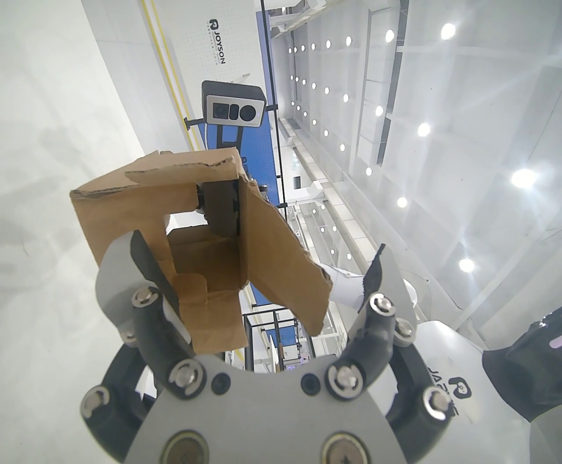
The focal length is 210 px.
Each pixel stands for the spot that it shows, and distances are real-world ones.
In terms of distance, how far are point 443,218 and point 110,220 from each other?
5135 mm

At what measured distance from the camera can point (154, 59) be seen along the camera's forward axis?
1.924 m

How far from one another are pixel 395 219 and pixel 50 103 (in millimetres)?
5847

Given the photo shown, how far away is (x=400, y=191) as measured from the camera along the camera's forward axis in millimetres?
4692

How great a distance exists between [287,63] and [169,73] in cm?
596.9

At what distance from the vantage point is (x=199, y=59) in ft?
6.953

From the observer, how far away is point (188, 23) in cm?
191.7

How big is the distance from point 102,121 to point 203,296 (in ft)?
1.303

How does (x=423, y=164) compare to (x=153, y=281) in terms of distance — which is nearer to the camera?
(x=153, y=281)

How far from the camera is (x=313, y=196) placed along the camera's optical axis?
22.502 ft

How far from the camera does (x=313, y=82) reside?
651.9cm

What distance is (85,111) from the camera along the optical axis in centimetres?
30.3

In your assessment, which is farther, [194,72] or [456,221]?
[456,221]

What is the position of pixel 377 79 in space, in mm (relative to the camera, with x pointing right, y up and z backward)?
(2469, 3532, -4539)

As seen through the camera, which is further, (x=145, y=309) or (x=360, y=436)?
(x=145, y=309)

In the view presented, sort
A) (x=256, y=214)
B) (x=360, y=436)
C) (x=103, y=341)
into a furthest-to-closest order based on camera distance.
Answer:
(x=103, y=341)
(x=256, y=214)
(x=360, y=436)

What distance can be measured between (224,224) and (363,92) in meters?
6.423

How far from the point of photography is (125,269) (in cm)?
8.1

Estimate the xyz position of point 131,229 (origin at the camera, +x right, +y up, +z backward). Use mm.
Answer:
(-72, 3, -109)

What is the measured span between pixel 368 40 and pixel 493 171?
12.837 ft

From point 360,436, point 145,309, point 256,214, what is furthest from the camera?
point 256,214

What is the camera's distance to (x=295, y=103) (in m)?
7.286

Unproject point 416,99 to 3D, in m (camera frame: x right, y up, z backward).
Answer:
(2.863, 2.620, -3.850)
